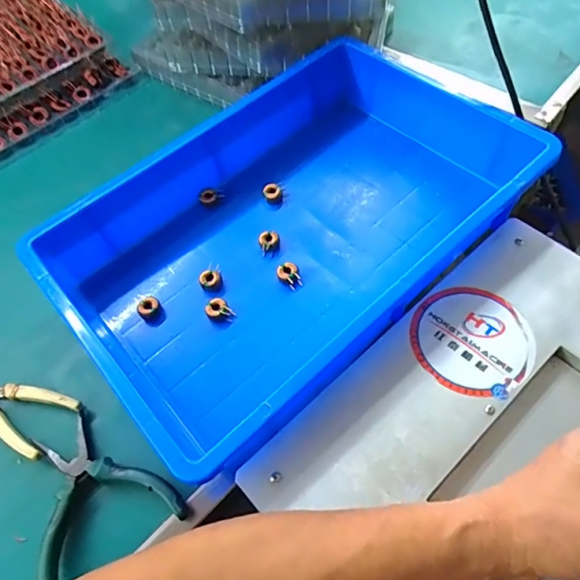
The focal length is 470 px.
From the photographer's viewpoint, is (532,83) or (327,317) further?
(532,83)

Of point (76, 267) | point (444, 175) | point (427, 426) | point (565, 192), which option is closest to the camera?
point (427, 426)

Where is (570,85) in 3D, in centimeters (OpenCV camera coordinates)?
(36.6, -26.7, 60.6)

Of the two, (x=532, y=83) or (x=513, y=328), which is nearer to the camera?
(x=513, y=328)

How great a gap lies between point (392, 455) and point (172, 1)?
58.3 centimetres

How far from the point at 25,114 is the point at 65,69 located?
0.086 m

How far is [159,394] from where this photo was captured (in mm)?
418

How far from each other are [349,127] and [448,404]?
368 mm

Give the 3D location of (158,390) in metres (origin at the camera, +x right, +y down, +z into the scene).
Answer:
(-0.120, 0.091, 0.422)

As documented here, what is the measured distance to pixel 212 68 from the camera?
62.8 centimetres

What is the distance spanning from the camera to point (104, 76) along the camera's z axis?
2.252 feet

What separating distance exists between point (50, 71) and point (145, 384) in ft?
1.612

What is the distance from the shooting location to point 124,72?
0.692 metres

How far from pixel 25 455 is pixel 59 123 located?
469mm

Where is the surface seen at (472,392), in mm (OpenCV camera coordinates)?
(142, 80, 363)

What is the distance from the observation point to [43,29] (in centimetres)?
67.2

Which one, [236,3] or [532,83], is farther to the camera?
[532,83]

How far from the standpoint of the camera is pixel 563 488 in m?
0.259

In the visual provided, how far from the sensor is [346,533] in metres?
0.273

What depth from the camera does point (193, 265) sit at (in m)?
0.482

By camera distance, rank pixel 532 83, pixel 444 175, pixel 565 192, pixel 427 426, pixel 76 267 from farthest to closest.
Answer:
pixel 565 192
pixel 532 83
pixel 444 175
pixel 76 267
pixel 427 426

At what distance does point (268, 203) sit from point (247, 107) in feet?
0.360

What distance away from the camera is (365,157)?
1.836 feet
